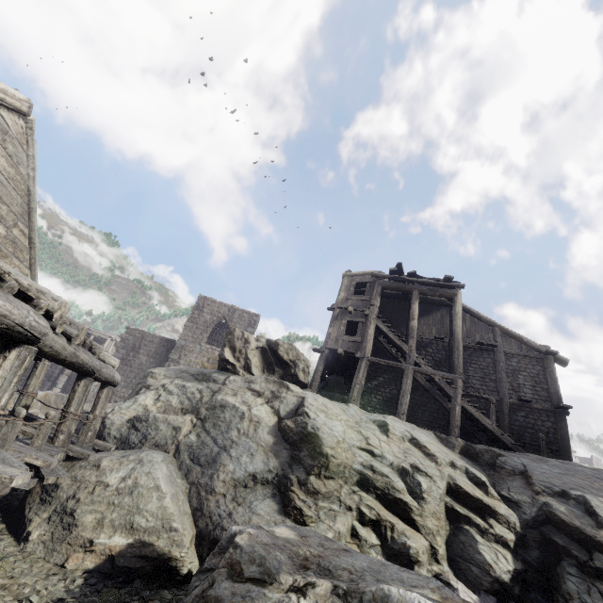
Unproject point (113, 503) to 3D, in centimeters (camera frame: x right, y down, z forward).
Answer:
(-445, 478, 714)

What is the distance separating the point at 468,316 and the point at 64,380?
30.2 meters

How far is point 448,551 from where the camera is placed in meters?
8.50

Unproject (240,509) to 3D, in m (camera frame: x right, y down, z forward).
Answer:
(-1.59, 5.45, 7.91)

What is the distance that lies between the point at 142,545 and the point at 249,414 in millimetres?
4325

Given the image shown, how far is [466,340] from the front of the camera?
59.3 feet

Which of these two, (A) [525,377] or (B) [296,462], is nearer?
(B) [296,462]

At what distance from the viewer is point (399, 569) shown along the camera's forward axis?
3367 millimetres

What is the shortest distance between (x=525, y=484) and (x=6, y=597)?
13.2 metres

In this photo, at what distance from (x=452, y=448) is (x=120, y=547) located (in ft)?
36.8

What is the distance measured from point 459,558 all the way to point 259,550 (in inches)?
314

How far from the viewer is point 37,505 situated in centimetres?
707

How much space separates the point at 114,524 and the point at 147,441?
12.1ft

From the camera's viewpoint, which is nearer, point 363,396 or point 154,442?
point 154,442

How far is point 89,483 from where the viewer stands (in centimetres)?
739

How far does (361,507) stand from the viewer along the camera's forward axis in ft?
27.1

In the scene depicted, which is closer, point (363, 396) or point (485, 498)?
point (485, 498)

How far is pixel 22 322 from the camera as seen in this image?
455 cm

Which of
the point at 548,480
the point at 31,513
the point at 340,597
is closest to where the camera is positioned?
the point at 340,597

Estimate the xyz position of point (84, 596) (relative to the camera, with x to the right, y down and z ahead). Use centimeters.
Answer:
(-408, 555, 566)

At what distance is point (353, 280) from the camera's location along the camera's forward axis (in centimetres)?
1928

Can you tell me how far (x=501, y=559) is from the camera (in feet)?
26.4

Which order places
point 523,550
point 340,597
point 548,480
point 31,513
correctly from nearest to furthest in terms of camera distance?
point 340,597 → point 31,513 → point 523,550 → point 548,480
